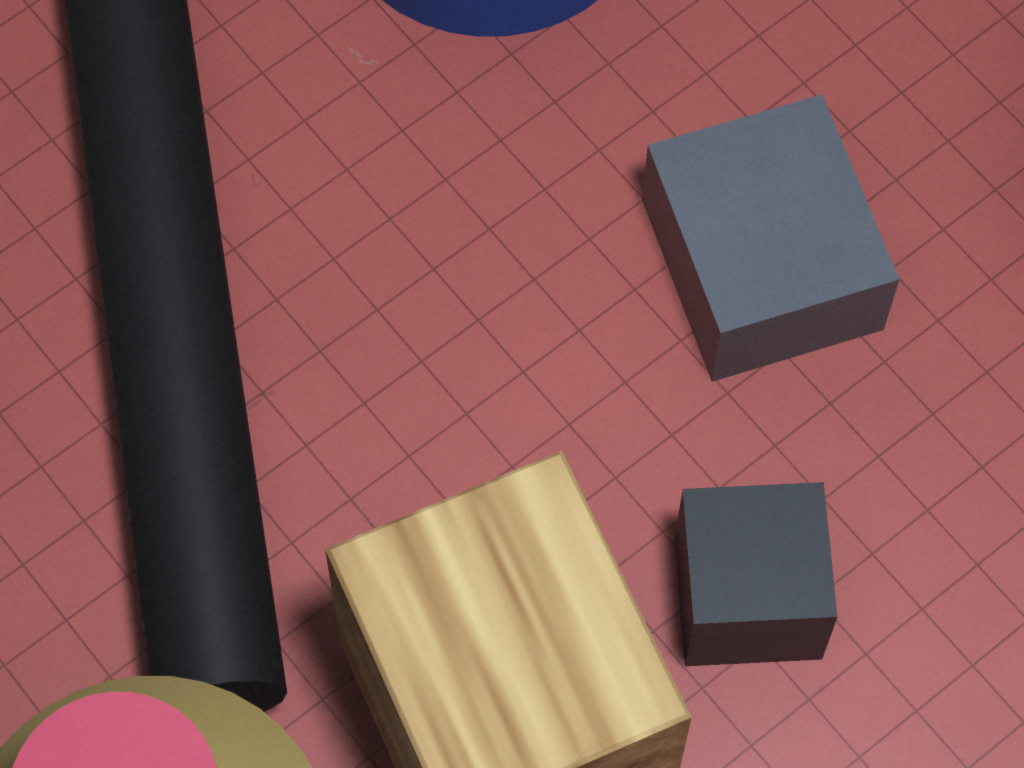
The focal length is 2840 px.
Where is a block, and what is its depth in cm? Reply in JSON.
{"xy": [754, 574], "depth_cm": 52.2}
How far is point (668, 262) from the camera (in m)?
0.573
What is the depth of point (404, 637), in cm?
48.6
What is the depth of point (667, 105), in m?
0.590
